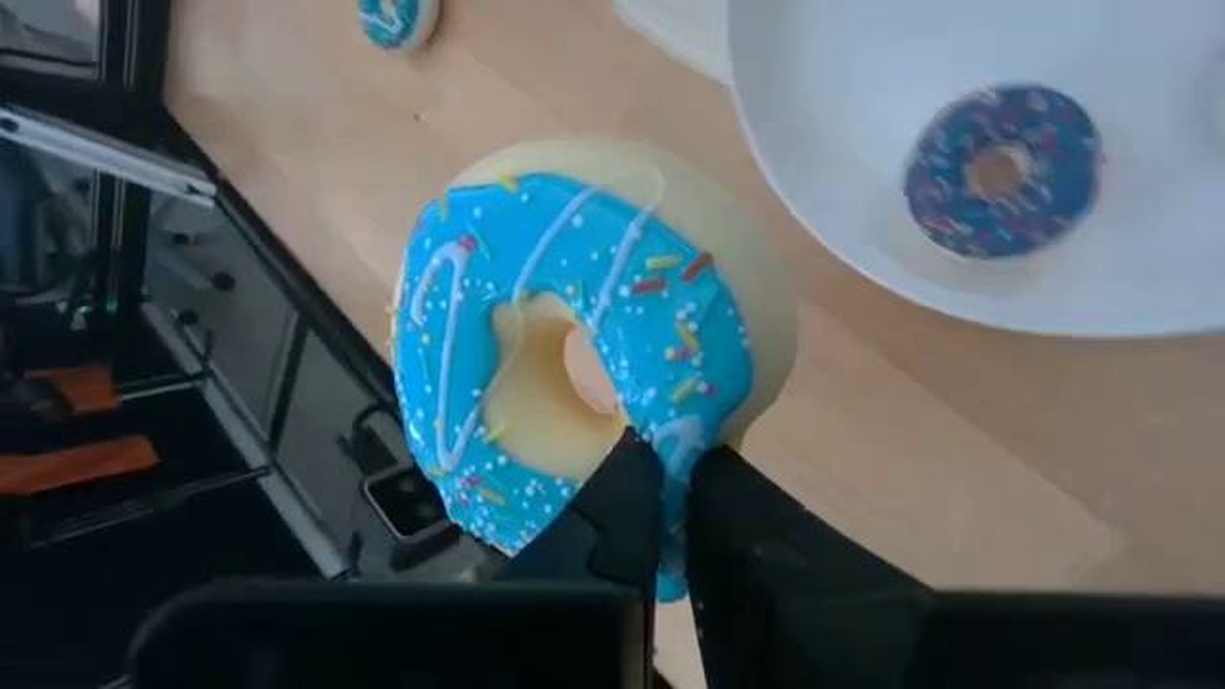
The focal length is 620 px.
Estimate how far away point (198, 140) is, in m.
0.482
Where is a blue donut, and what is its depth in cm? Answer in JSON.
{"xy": [1026, 123], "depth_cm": 16.1}
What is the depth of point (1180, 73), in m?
0.155
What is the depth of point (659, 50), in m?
0.242
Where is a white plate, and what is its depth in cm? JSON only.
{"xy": [852, 67], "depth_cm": 19.8}
